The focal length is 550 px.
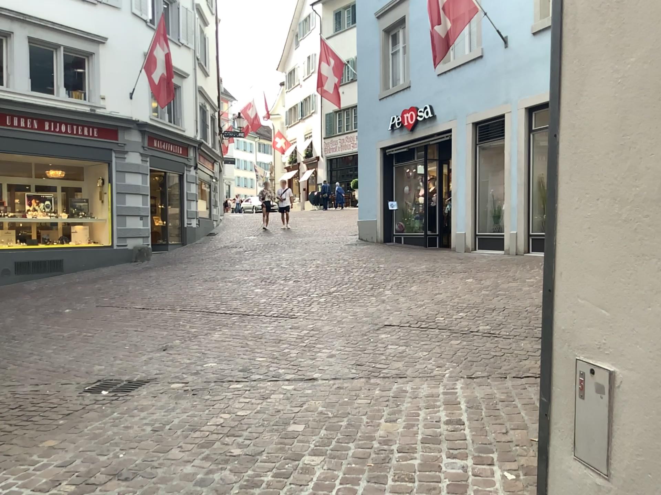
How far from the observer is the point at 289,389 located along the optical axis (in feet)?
13.0

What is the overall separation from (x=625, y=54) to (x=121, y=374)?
4.49 m

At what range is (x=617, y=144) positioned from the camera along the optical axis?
4.79ft

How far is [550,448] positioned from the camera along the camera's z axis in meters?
1.70

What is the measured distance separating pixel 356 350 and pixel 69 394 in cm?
236

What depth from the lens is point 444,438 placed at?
2.88 metres

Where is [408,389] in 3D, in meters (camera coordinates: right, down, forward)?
(0.57, 0.97, 3.73)

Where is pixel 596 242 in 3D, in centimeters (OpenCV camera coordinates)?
(76, -2, 153)

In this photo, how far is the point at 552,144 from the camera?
66.2 inches

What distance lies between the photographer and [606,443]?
1.48 meters

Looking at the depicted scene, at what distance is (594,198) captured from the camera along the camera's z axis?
1542 mm

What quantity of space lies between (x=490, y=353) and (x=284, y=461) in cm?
238

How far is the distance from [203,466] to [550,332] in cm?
181

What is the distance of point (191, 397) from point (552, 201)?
3.06m

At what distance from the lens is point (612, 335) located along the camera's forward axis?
57.9 inches

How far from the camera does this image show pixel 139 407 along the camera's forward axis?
3.75m

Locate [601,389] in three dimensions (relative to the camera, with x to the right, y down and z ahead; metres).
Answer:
(0.76, 0.39, 1.50)

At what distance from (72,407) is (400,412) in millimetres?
2276
